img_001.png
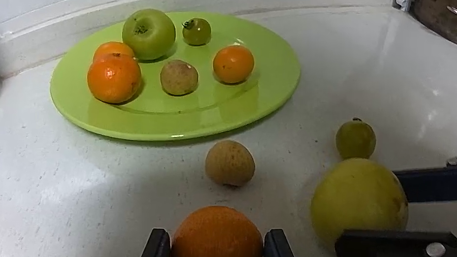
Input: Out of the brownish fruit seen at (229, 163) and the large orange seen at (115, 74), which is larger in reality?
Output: large orange
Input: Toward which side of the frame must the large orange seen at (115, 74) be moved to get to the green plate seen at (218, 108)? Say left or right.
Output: right
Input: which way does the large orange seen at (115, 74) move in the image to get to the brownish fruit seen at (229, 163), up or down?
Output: down
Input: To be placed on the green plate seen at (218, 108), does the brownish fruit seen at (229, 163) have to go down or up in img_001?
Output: up
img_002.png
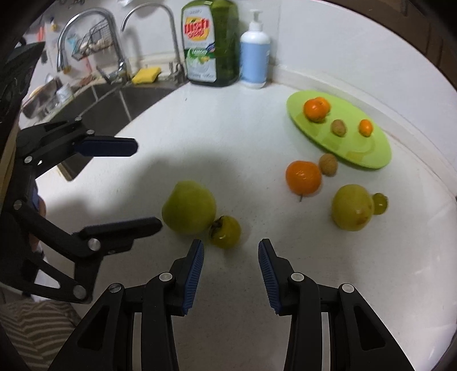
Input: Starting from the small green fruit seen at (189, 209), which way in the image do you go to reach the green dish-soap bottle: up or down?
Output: up
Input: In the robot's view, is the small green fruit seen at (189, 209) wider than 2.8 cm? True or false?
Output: true
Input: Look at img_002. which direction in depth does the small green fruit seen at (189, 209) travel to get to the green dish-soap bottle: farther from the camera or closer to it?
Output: farther
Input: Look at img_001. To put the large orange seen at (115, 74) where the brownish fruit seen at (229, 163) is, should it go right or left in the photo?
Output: right
